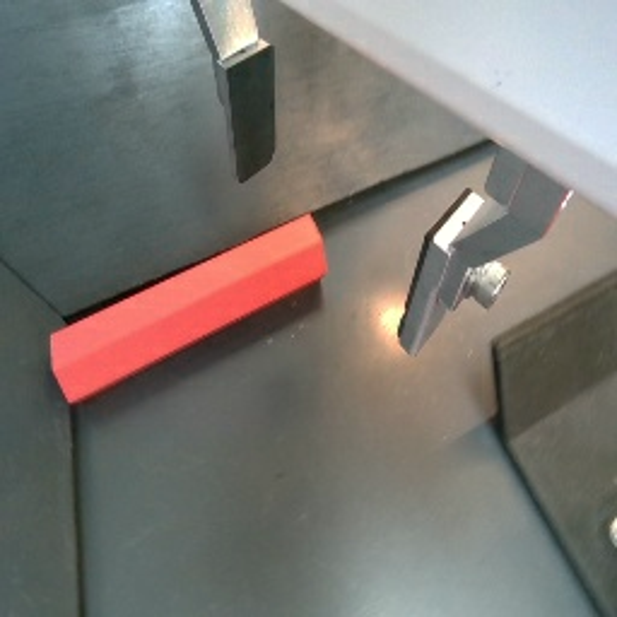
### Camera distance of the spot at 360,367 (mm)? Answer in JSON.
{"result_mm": 214}

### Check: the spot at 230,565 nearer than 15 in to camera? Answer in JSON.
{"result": true}

